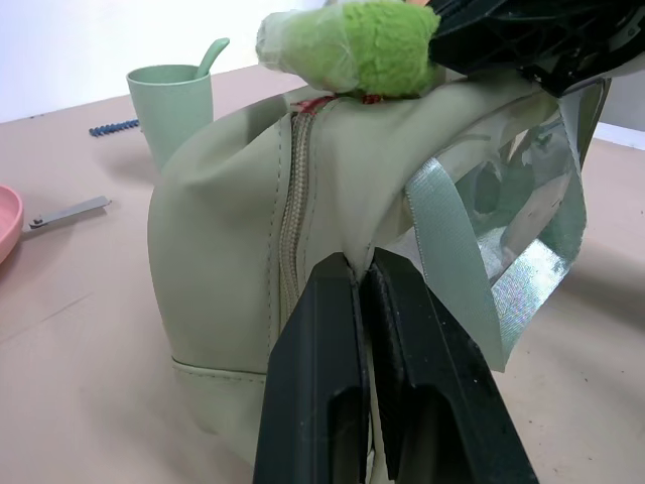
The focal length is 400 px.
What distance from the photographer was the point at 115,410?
0.202 meters

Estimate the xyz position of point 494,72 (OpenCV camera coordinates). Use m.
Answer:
(0.059, -0.059, 0.136)

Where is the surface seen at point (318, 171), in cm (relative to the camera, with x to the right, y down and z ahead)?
(-0.1, -2.0, 11.2)

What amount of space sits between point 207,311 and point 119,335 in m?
0.144

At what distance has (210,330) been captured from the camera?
135 millimetres

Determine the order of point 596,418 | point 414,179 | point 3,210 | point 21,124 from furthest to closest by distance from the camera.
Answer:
1. point 21,124
2. point 3,210
3. point 596,418
4. point 414,179

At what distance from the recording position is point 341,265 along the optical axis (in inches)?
3.57

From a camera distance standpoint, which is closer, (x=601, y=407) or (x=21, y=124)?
(x=601, y=407)

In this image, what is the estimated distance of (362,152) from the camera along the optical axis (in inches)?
4.16

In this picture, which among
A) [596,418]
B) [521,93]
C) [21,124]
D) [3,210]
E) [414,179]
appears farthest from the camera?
[21,124]

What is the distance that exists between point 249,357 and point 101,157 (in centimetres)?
40.3

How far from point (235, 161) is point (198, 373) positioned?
0.255 ft

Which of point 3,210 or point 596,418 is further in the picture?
point 3,210

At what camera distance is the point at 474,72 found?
0.127m

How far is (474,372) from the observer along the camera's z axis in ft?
0.201

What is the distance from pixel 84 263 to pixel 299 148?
0.255 meters

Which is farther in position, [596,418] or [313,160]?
[596,418]

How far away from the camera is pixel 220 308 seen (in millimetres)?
131

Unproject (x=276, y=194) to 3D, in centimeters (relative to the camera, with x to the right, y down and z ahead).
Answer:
(-1.3, -1.4, 11.6)

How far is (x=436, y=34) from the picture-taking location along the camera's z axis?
0.374 feet

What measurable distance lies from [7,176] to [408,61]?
44.4 cm

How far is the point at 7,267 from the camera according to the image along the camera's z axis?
287 millimetres

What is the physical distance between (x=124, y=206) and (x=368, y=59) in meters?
0.318
